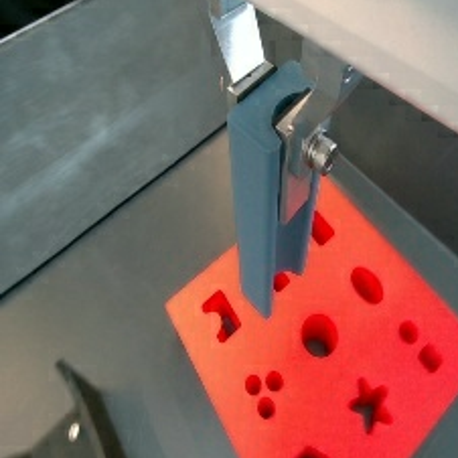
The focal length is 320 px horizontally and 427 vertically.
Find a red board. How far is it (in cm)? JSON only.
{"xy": [357, 359], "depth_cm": 30.1}
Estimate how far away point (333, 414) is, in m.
0.28
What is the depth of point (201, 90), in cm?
50.9
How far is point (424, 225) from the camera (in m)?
0.42
